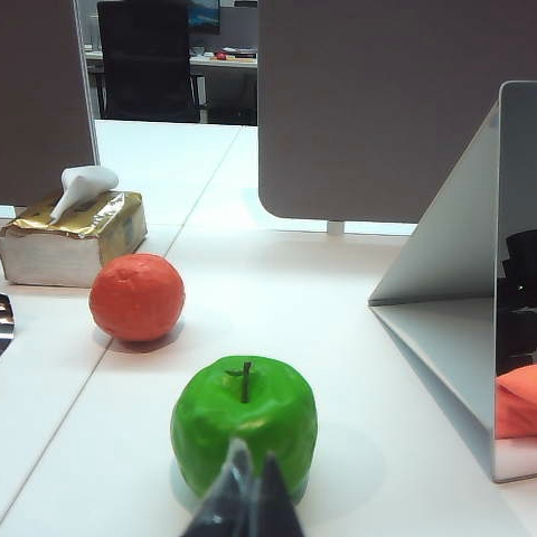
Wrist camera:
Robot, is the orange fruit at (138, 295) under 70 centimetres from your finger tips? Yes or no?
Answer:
yes
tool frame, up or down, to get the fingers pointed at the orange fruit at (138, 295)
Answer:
down
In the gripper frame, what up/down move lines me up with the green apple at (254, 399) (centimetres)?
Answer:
11.2 centimetres down
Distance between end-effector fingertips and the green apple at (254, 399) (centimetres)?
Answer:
17.8 centimetres
